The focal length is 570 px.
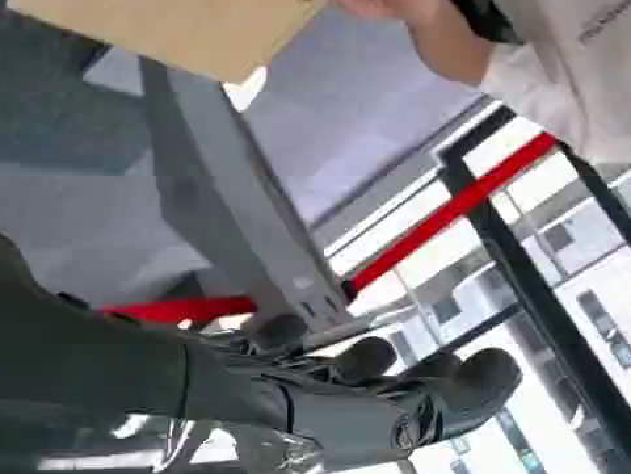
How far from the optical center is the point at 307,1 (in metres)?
0.657

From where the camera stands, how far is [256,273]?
1.344 m

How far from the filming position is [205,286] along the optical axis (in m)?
3.462

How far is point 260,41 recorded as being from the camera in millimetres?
684
